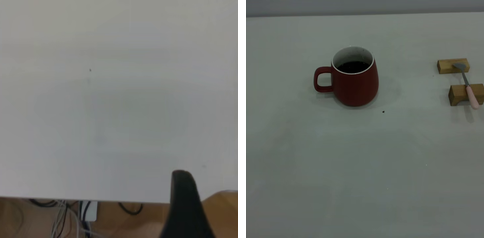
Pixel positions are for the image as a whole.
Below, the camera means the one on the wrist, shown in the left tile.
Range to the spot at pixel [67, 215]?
140.2 cm
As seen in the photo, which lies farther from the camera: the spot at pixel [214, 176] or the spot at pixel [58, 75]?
the spot at pixel [58, 75]
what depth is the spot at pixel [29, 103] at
56.5 cm
